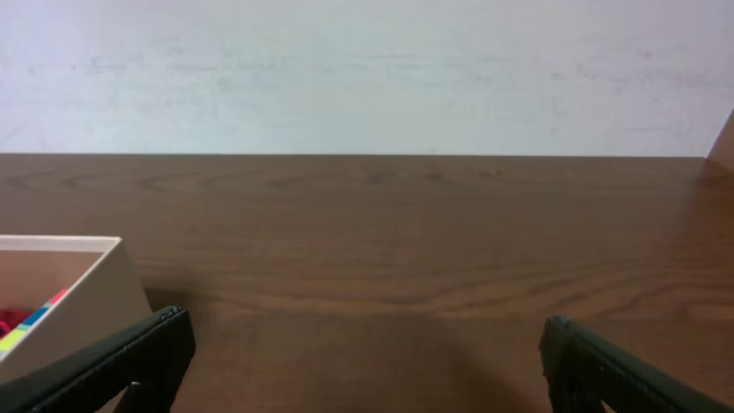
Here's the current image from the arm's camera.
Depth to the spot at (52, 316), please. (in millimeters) It's roughly 188 mm from the lens.
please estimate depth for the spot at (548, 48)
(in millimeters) 521 mm or so.
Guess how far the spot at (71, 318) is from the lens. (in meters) About 0.20 m.
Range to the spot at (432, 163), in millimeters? About 587 mm.
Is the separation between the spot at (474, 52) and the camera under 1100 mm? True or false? true
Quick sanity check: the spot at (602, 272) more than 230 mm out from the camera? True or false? true
